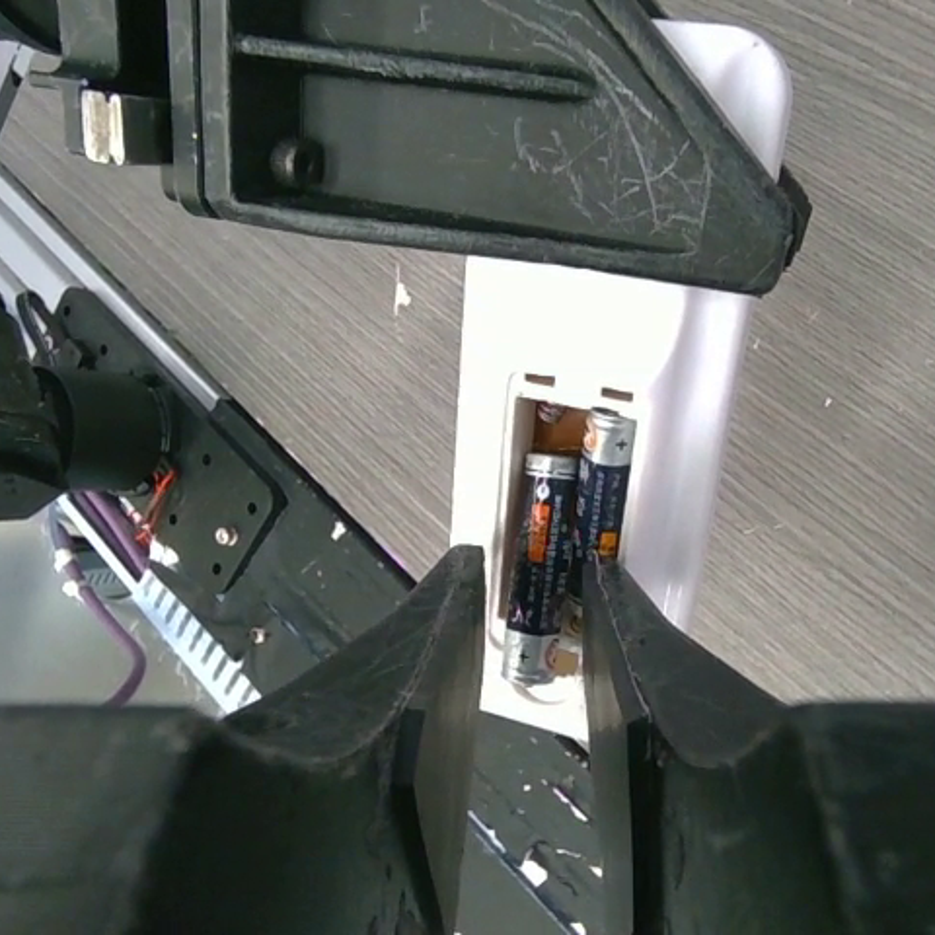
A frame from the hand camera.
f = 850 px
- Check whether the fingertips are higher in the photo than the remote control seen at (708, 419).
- No.
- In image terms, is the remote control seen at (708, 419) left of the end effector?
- no
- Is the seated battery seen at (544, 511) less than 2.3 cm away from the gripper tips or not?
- yes
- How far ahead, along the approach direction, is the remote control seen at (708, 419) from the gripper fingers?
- 0.013 m or so.
